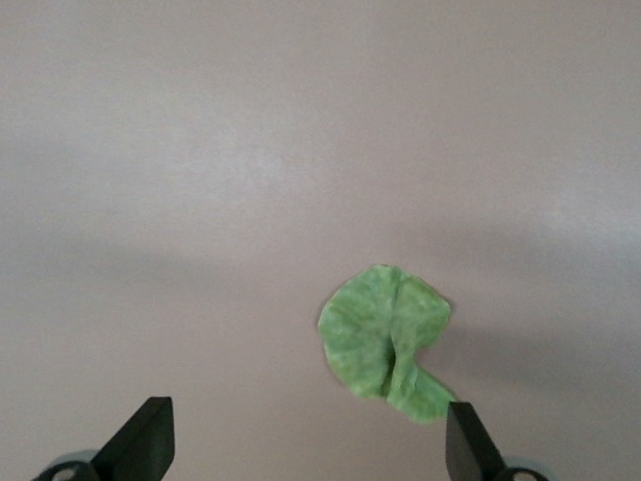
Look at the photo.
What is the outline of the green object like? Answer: It is roughly rounded, with a fold down the middle and a narrower part that flares out at the lower right.
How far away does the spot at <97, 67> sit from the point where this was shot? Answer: 391 mm
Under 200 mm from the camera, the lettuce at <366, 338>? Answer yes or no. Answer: No
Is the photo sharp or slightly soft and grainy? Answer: Slightly soft and grainy
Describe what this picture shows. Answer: A green, leaf-like piece that looks like lettuce lies on a plain, pale, slightly shiny surface, with two black gripper fingers showing at the bottom edge.
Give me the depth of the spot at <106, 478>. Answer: 116 mm
